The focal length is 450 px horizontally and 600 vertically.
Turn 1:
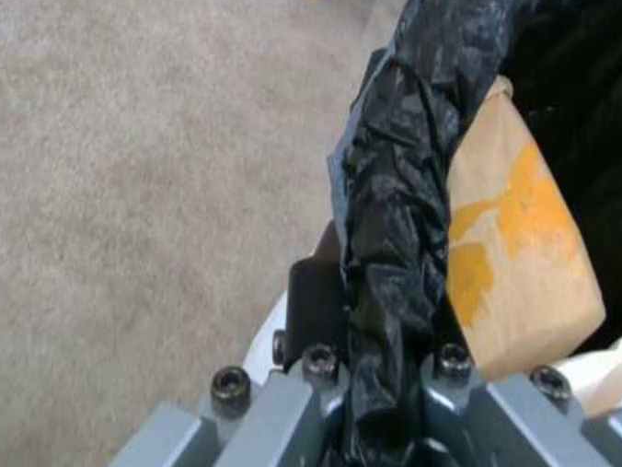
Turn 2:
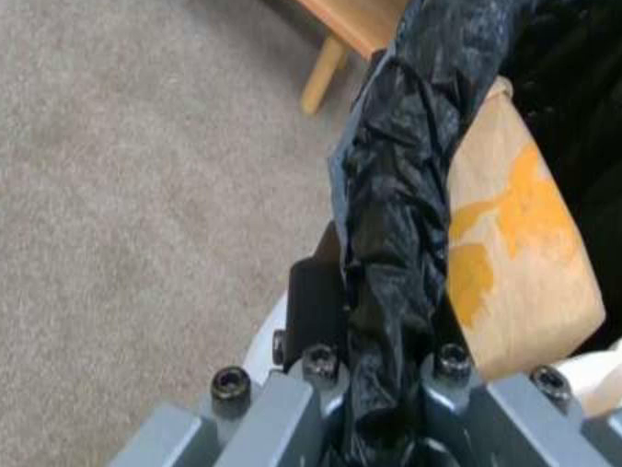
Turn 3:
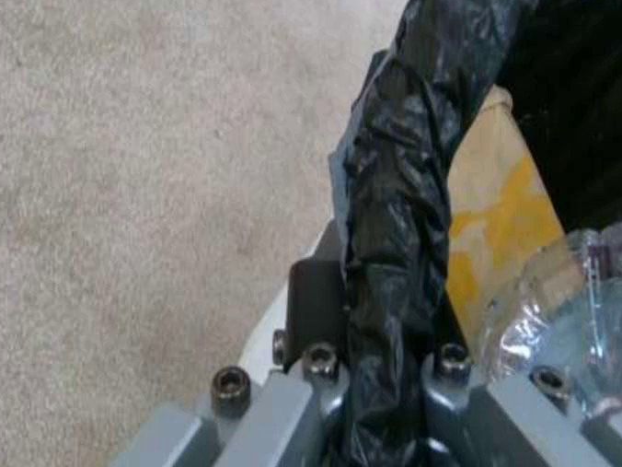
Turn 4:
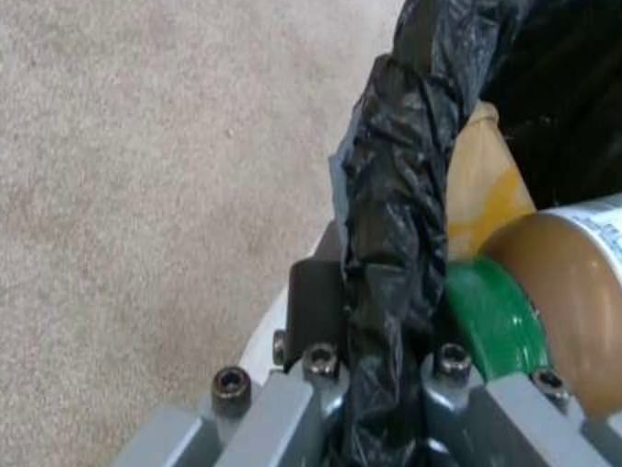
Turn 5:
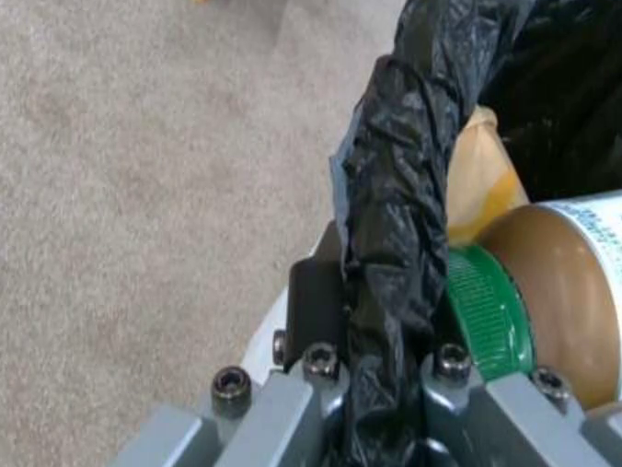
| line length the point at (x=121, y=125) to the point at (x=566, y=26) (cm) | 52.4 |
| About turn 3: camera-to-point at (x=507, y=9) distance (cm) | 11.4 |
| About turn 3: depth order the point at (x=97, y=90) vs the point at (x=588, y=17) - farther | point at (x=97, y=90) |
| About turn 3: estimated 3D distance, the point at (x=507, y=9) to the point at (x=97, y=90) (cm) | 45.2 |
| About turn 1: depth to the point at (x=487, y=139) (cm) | 14.1 |
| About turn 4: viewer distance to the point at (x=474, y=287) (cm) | 11.2 |
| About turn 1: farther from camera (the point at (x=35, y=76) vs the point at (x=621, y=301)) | point at (x=35, y=76) |
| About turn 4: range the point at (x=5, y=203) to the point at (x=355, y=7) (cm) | 59.2 |
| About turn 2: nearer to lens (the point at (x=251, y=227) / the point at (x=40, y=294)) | point at (x=40, y=294) |
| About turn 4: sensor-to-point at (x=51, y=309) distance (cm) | 37.8 |
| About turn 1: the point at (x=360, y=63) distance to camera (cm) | 96.6 |
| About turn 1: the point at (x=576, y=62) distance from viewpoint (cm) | 17.2 |
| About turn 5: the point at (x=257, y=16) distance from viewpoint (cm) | 81.0 |
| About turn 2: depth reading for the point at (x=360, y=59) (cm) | 99.4 |
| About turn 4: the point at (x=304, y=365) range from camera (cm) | 9.4 |
